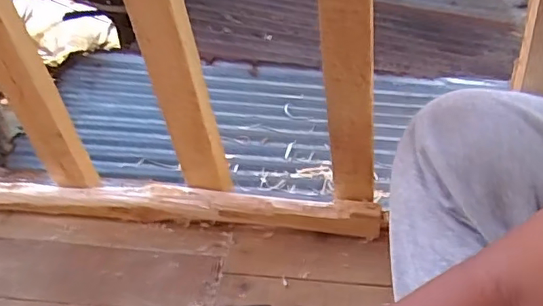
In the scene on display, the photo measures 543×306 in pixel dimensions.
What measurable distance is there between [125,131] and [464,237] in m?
1.38

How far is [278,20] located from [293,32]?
0.10 meters

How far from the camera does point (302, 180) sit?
1.52m

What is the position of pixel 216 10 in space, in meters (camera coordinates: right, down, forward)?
(-0.219, -0.573, 2.205)

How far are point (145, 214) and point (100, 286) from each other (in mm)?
117

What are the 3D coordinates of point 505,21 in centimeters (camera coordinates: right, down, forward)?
(109.5, -61.6, 246.7)

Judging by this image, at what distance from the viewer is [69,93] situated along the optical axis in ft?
5.97

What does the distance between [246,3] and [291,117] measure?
2.470 ft

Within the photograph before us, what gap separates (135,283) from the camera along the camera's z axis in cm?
66.3

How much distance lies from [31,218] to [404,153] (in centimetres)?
53.8

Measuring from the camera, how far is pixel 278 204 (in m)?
0.67

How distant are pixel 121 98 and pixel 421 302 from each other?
1.57 metres

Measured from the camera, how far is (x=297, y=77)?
6.292 ft

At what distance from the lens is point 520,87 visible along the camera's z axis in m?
0.54

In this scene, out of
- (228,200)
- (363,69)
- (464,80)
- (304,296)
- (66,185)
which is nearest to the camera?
(363,69)

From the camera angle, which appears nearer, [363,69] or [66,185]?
[363,69]

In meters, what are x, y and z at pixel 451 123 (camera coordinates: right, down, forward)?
(0.169, -0.028, 0.493)

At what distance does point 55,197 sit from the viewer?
0.75 m

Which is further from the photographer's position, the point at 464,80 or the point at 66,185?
the point at 464,80

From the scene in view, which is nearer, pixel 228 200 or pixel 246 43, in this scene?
pixel 228 200

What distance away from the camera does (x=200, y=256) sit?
0.69m

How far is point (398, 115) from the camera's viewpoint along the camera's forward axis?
180.0cm

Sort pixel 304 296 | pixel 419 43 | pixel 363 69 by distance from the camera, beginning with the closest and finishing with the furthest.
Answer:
pixel 363 69 → pixel 304 296 → pixel 419 43
